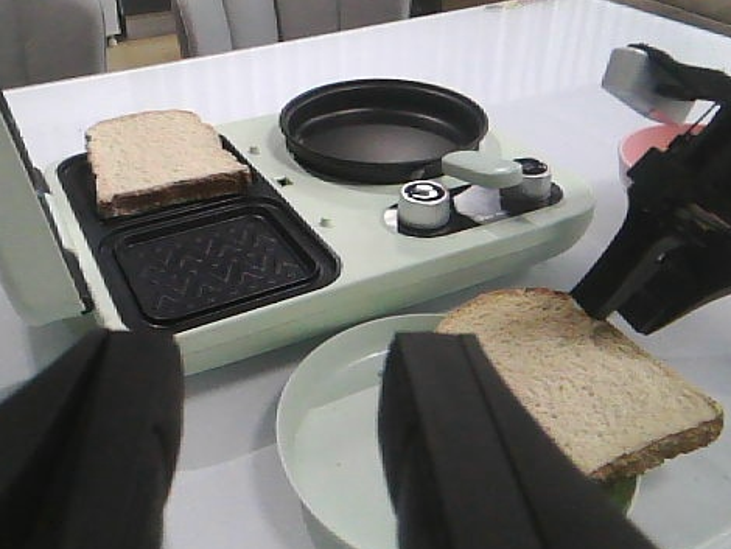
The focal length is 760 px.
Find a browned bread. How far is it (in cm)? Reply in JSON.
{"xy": [616, 409], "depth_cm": 39.4}
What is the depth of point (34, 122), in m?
0.812
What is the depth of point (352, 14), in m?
1.448
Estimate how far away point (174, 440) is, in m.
0.112
